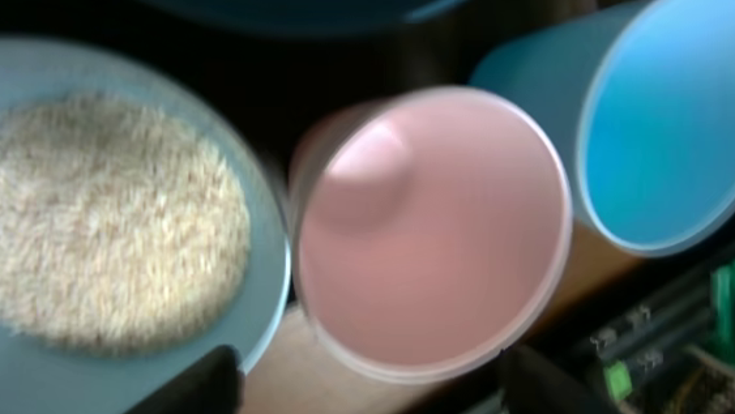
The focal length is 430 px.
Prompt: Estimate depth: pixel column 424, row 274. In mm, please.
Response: Around 153 millimetres.

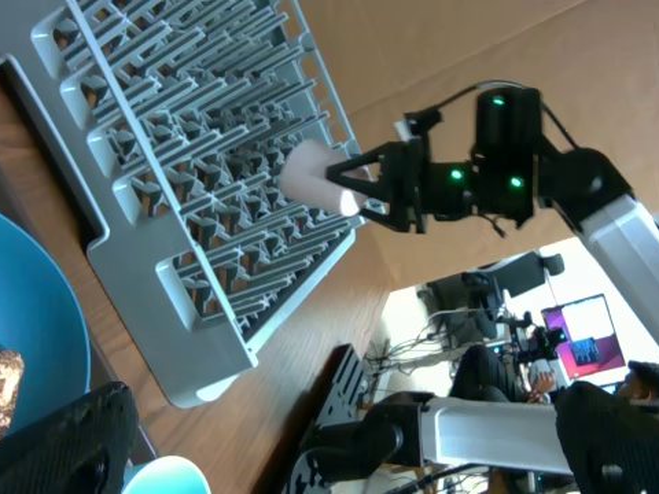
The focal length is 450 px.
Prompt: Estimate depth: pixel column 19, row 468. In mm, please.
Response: Around 65 millimetres.

